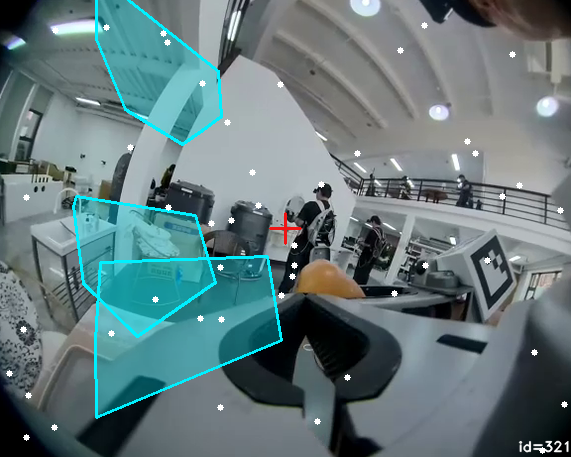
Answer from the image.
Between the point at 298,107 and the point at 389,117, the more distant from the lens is the point at 389,117.
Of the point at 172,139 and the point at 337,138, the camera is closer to the point at 172,139.
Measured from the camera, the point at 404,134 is 4.07 metres away.
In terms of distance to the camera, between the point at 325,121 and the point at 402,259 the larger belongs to the point at 325,121.
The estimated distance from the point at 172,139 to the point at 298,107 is 3.90 metres.
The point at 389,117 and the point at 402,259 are 5.43 metres apart.
